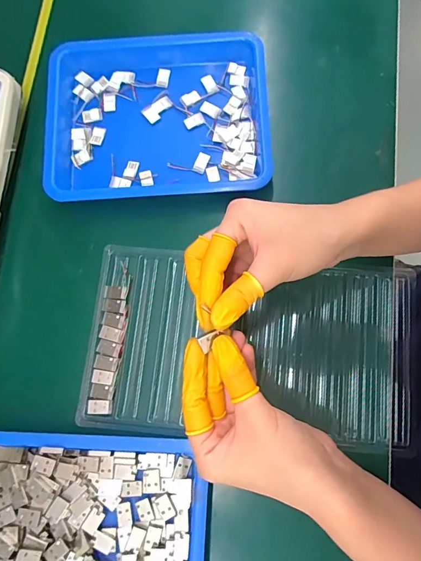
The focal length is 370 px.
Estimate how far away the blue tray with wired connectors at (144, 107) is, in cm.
36.8
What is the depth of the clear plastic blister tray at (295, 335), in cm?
34.1
